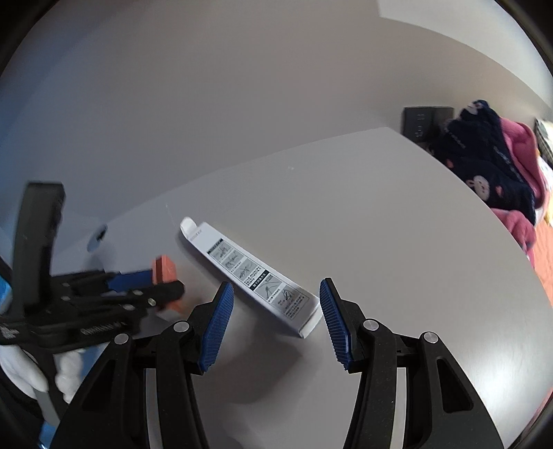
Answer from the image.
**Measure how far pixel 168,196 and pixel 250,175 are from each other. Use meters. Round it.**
0.14 meters

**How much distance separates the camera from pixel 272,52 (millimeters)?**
207 millimeters

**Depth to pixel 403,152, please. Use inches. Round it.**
10 inches

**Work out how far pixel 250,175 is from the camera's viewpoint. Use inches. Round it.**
12 inches

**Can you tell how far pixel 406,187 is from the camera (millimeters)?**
218 millimeters

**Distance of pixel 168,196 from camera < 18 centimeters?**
no

